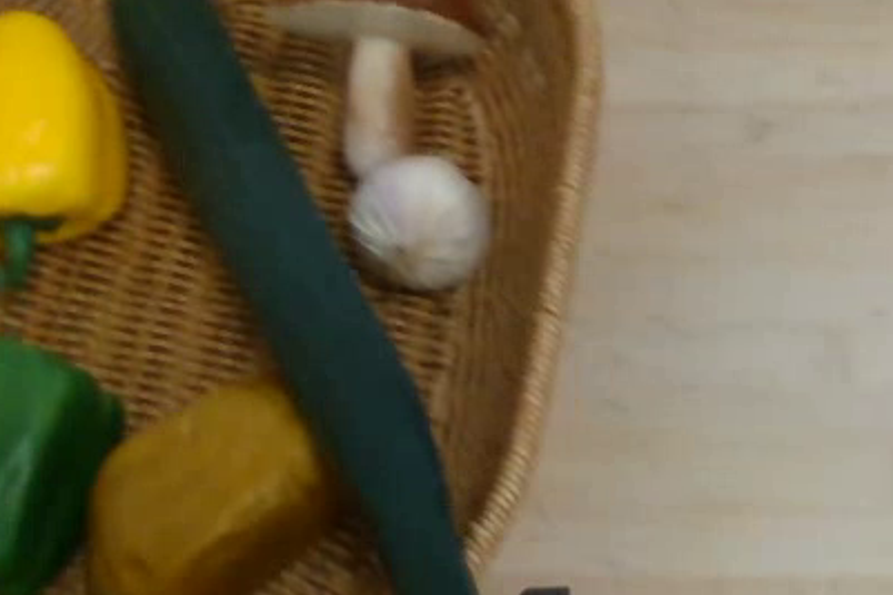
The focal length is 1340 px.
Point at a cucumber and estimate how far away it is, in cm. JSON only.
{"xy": [301, 304], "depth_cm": 44.1}
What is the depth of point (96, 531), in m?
0.435
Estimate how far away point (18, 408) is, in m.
0.429
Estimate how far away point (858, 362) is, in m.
0.507
